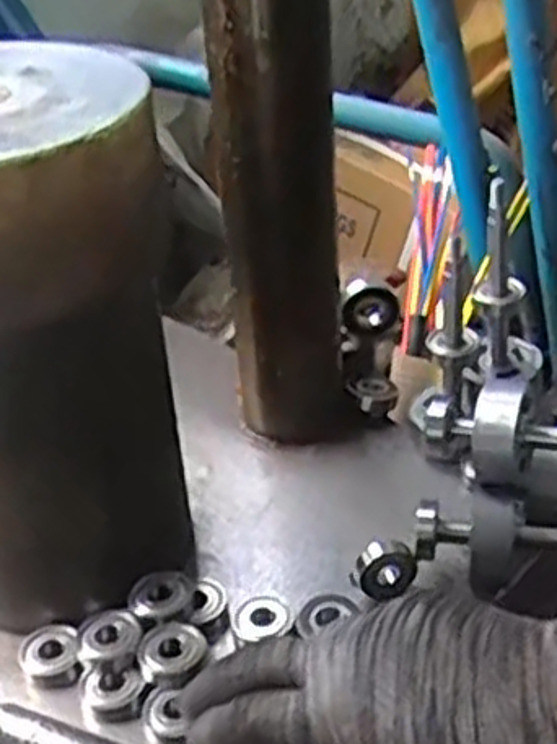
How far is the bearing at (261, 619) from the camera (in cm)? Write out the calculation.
Endpoints: (231, 619), (293, 619)
True span: about 3.1 cm
Span in the image = 293 - 231 = 62 px
Focal length: about 1050 px
Distance from the camera = focal length * true span / span in the image = 1050 * 3.1 / 62 = 52.5 cm
